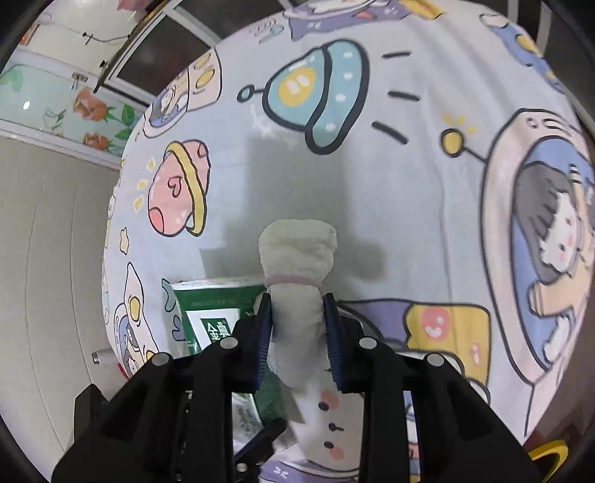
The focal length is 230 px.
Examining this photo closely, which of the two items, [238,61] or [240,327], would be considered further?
[238,61]

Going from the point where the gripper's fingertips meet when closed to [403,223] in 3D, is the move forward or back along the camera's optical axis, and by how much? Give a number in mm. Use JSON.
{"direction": "forward", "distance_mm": 26}

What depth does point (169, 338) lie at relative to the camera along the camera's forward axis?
263 mm

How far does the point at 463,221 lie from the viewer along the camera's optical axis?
13.3 cm

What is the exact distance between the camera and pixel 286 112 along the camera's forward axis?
0.704 ft

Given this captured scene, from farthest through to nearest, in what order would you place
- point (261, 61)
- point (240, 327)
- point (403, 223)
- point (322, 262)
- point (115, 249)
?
1. point (115, 249)
2. point (261, 61)
3. point (403, 223)
4. point (322, 262)
5. point (240, 327)

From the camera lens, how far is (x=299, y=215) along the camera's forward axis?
195mm

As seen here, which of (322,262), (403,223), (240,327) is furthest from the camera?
(403,223)

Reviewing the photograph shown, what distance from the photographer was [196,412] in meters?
0.04

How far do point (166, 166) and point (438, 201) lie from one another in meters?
0.37

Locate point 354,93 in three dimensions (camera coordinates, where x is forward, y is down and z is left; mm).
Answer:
(182, -142, -54)

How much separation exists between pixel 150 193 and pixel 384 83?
0.37m

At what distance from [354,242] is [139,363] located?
0.43 m

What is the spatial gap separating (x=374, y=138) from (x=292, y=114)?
91 mm

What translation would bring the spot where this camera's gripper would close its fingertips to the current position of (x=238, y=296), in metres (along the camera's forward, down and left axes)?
(0.015, 0.000, 0.040)

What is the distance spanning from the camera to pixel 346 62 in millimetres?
187

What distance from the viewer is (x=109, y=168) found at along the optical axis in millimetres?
1476

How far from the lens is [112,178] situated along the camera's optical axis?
148.9 centimetres

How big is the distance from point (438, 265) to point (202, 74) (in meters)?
0.47

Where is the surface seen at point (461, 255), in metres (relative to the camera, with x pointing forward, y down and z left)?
(0.132, 0.010, -0.116)

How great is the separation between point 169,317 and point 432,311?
307 mm

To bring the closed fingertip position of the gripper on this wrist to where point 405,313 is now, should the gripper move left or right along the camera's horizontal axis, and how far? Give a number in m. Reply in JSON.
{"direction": "right", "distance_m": 0.077}

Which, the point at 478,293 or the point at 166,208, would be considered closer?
the point at 478,293

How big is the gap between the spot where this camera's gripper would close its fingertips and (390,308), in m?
0.07

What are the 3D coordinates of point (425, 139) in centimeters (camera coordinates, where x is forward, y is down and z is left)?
(15.1, -8.3, -10.3)

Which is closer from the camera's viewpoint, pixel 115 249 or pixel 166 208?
pixel 166 208

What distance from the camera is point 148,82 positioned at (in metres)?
0.80
